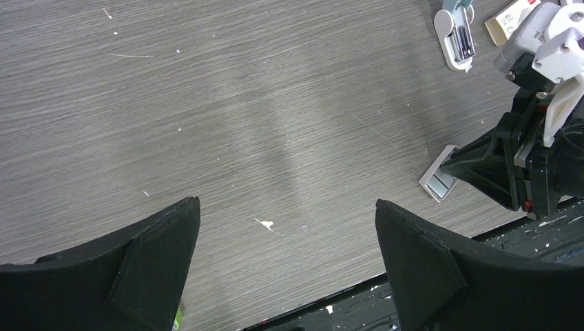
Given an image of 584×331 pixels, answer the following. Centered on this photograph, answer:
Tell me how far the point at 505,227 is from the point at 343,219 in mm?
207

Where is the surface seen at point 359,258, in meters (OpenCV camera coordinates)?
(0.075, 0.100, 0.327)

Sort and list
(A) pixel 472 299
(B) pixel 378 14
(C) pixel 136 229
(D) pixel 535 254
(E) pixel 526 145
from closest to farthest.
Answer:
1. (A) pixel 472 299
2. (C) pixel 136 229
3. (E) pixel 526 145
4. (B) pixel 378 14
5. (D) pixel 535 254

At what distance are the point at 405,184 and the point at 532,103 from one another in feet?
0.472

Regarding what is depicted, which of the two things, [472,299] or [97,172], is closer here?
[472,299]

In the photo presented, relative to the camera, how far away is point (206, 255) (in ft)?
0.982

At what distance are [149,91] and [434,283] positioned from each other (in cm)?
27.8

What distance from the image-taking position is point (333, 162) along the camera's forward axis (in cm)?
31.2

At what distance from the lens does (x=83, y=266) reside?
6.6 cm

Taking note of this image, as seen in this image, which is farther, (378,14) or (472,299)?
(378,14)

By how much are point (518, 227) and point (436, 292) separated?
1.184 feet

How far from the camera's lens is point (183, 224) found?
0.126 metres

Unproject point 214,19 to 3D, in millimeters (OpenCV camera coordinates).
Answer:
(-73, -140, 280)

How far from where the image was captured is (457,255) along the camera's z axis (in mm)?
77

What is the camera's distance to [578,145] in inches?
7.69

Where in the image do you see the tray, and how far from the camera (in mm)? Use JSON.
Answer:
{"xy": [441, 181], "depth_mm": 322}

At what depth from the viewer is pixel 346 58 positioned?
304mm

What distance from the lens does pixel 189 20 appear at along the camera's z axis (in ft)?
0.907
